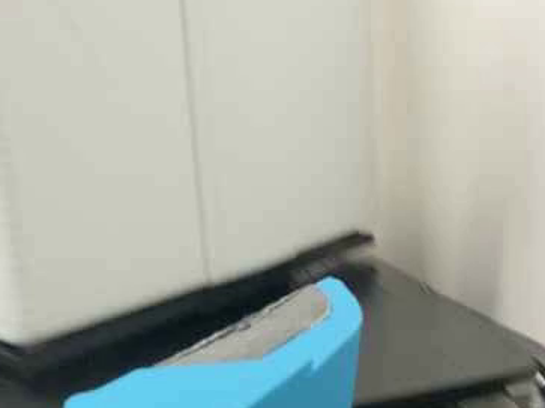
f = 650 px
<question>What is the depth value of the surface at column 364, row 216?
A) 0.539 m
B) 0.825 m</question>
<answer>A</answer>
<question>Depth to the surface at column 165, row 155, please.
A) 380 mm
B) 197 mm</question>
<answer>A</answer>
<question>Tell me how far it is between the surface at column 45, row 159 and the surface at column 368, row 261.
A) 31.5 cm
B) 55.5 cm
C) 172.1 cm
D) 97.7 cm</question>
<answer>A</answer>
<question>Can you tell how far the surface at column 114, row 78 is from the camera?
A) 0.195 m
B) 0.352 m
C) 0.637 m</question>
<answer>B</answer>
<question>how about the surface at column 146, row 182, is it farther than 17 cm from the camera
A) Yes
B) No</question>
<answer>A</answer>
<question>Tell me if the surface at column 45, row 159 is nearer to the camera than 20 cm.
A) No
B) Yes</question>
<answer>A</answer>
